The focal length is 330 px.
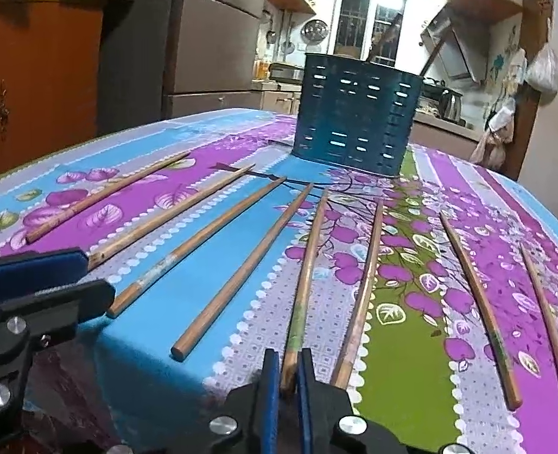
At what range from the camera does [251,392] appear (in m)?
0.093

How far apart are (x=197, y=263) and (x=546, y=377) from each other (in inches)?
8.45

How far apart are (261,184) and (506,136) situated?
1538mm

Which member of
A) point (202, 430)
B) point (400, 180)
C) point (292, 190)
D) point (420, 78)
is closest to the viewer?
point (202, 430)

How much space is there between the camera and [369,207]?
302 millimetres

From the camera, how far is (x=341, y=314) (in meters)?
0.162

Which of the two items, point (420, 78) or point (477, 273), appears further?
point (420, 78)

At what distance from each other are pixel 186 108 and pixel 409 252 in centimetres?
97.8

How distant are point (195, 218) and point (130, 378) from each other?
0.136 metres

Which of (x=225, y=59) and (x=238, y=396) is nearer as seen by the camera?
(x=238, y=396)

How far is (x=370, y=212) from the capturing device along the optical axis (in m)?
0.294

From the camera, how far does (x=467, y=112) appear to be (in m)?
2.197

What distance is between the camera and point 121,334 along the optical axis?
0.131m

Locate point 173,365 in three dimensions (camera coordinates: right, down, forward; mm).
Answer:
(-43, 54, 121)

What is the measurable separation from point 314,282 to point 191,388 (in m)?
0.094

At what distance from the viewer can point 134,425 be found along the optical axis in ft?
0.445

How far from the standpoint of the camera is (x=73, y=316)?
103mm

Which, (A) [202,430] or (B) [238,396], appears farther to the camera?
(B) [238,396]

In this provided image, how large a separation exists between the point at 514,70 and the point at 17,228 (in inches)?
73.79

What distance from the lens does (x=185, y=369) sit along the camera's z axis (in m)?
0.120

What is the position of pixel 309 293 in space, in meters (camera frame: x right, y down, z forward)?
(0.016, 0.035, 0.173)

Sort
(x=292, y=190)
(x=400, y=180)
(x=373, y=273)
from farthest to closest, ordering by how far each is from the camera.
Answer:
(x=400, y=180) > (x=292, y=190) > (x=373, y=273)

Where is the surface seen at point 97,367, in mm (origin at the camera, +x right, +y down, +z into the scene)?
(-89, 64, 133)
